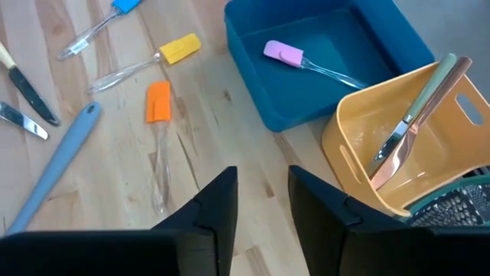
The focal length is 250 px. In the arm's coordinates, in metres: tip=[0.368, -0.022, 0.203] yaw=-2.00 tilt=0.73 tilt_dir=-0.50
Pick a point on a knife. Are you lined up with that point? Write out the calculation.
Knife: at (36, 102)
Spot straight below the gripper: (241, 213)
Gap right in the image ≈ -0.268 m
Gap up in the image ≈ 0.132 m
Image right, in the arm's axes = (cos(yaw), sin(yaw)) = (cos(-2.00), sin(-2.00)) = (-0.416, -0.909)
Image up, in the arm's axes = (-sin(yaw), cos(yaw)) = (0.909, -0.416)
Move = gap right · image right + gap up · image up = -0.268 · (-0.416, -0.909) + 0.132 · (0.909, -0.416) = (0.231, 0.189) m
Target = tip + move = (0.368, -0.022) + (0.231, 0.189) = (0.599, 0.167) m
Length of the move = √(0.231² + 0.189²) = 0.298 m
Lined up (within 0.02 m)? 0.298 ≥ 0.02, so no
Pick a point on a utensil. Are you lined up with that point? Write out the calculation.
Utensil: at (80, 129)
Spot straight below the gripper: (241, 213)
Gap right in the image ≈ -0.203 m
Gap up in the image ≈ 0.096 m
Image right, in the arm's axes = (cos(yaw), sin(yaw)) = (cos(-2.00), sin(-2.00)) = (-0.416, -0.909)
Image up, in the arm's axes = (-sin(yaw), cos(yaw)) = (0.909, -0.416)
Move = gap right · image right + gap up · image up = -0.203 · (-0.416, -0.909) + 0.096 · (0.909, -0.416) = (0.172, 0.145) m
Target = tip + move = (0.368, -0.022) + (0.172, 0.145) = (0.540, 0.123) m
Length of the move = √(0.172² + 0.145²) = 0.225 m
Lined up (within 0.02 m)? 0.225 ≥ 0.02, so no
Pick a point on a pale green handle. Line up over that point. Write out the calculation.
Pale green handle: at (448, 62)
Spot straight below the gripper: (241, 213)
Gap right in the image ≈ 0.257 m
Gap up in the image ≈ 0.180 m
Image right, in the arm's axes = (cos(yaw), sin(yaw)) = (cos(-2.00), sin(-2.00)) = (-0.416, -0.909)
Image up, in the arm's axes = (-sin(yaw), cos(yaw)) = (0.909, -0.416)
Move = gap right · image right + gap up · image up = 0.257 · (-0.416, -0.909) + 0.180 · (0.909, -0.416) = (0.057, -0.308) m
Target = tip + move = (0.368, -0.022) + (0.057, -0.308) = (0.425, -0.330) m
Length of the move = √(0.057² + (-0.308)²) = 0.313 m
Lined up before moving (within 0.02 m)? 0.313 ≥ 0.02, so no
